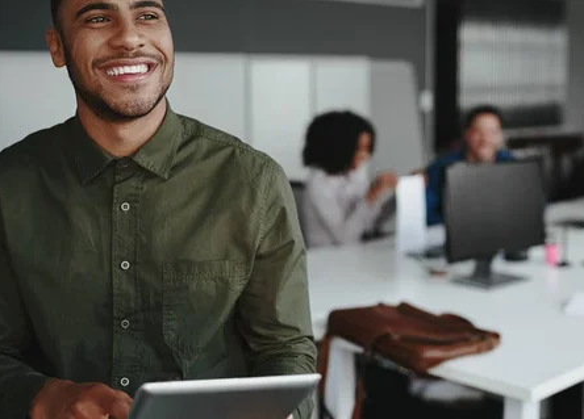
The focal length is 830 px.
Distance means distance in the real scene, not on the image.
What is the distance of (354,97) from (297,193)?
287cm

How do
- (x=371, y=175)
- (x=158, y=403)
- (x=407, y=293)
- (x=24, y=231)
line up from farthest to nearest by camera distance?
(x=371, y=175) → (x=407, y=293) → (x=24, y=231) → (x=158, y=403)

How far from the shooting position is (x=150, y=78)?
1517mm

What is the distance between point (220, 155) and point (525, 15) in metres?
10.7

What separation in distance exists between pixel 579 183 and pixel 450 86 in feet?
9.84

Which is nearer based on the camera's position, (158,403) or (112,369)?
(158,403)

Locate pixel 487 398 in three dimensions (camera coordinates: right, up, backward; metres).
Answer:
(0.96, -0.93, -4.07)

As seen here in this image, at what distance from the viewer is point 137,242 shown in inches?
61.9

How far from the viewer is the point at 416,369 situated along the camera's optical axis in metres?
2.30

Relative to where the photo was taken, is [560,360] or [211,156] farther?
[560,360]

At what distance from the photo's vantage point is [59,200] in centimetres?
157

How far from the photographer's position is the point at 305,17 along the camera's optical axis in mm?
6908

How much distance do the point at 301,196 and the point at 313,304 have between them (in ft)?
4.96

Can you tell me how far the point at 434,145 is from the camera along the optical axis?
33.6 ft

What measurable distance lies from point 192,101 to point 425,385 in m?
2.66

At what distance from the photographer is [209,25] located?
20.4ft

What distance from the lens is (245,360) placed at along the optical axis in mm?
1693

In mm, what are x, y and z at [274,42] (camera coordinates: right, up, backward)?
(-143, 1344, -6669)

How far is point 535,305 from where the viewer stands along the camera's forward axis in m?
2.90

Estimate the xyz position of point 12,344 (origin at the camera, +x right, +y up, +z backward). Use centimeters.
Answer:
(-54, -26, -159)

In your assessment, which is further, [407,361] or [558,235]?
[558,235]

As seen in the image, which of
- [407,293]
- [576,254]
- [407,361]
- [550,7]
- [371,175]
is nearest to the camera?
[407,361]

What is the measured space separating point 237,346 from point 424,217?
2.20 meters
